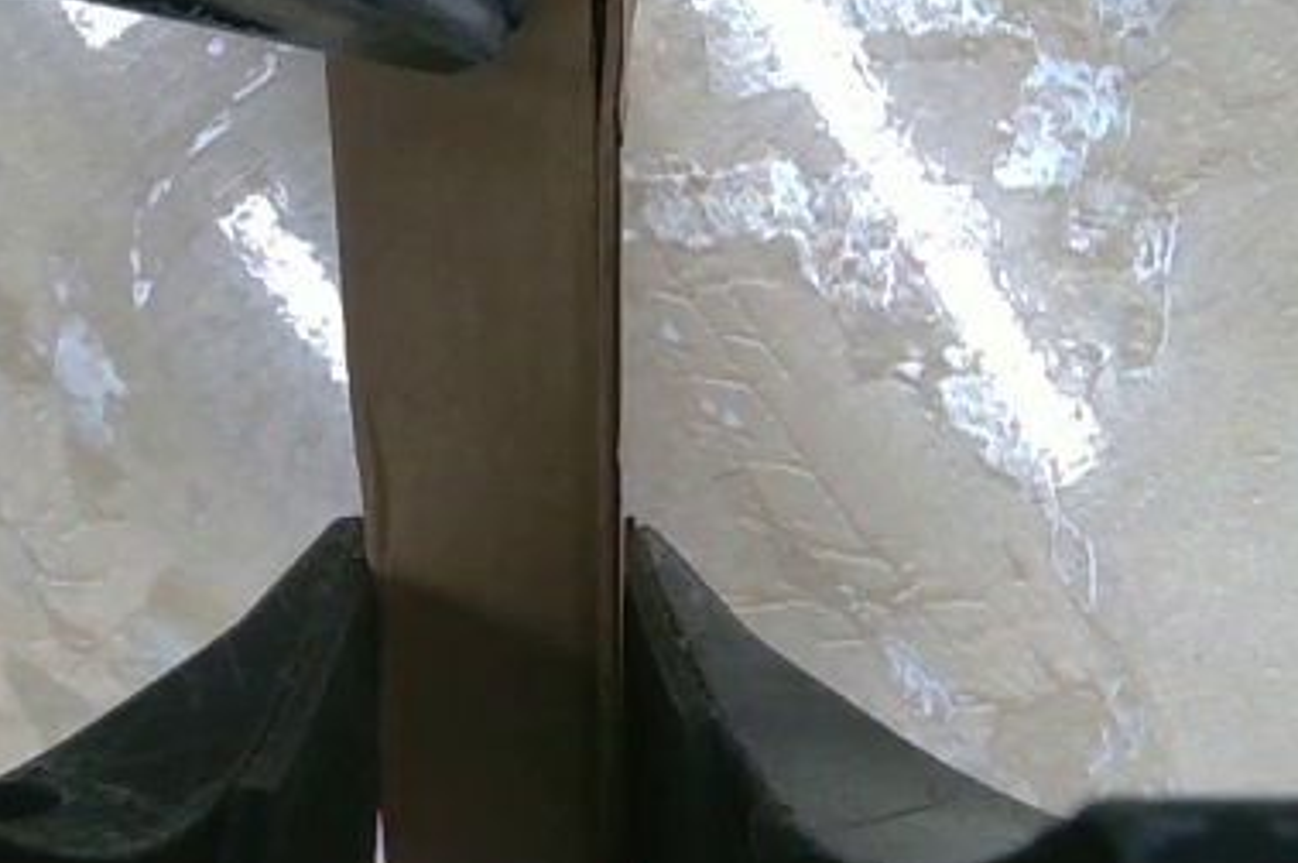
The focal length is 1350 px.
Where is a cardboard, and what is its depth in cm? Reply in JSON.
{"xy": [474, 179], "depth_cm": 11.3}
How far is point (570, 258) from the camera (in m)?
0.11
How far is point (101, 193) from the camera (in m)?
0.20
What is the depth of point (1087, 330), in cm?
20.0
